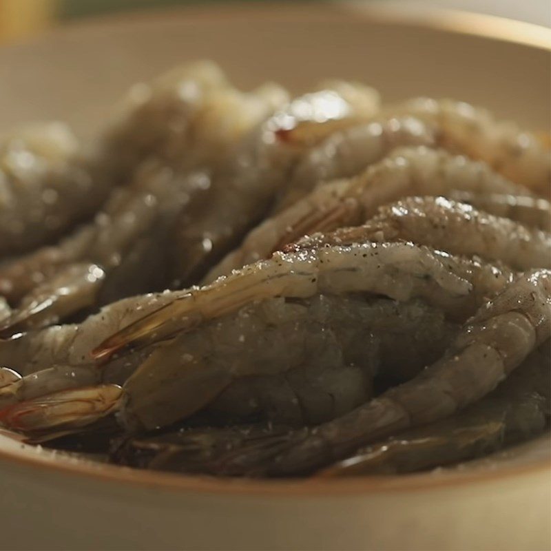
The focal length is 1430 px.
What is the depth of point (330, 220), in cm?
32.3
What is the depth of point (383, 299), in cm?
29.8
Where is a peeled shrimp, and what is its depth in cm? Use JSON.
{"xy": [367, 199], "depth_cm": 33.0}
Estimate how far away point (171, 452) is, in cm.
28.0
